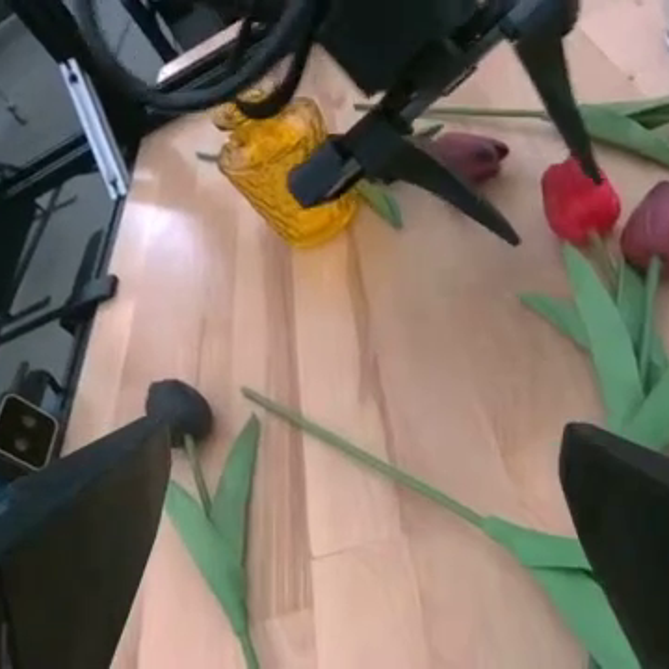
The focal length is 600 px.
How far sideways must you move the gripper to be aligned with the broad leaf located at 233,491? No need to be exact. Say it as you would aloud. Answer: Five centimetres left
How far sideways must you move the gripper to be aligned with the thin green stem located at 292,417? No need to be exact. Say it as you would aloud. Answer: Two centimetres left
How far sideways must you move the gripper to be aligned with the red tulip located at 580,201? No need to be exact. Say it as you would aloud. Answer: Eleven centimetres right
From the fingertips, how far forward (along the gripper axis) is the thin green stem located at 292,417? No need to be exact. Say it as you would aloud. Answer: Nineteen centimetres
